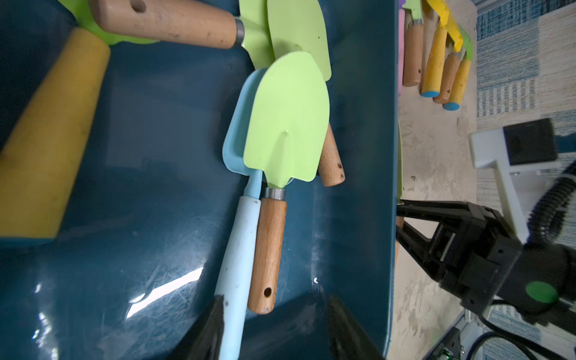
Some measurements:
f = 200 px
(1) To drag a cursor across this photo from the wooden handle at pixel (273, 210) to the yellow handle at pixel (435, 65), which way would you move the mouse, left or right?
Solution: right
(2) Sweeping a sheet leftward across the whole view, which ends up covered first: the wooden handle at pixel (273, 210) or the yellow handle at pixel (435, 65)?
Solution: the yellow handle
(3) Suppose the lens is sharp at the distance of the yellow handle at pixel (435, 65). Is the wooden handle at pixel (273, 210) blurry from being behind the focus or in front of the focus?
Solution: in front of the focus
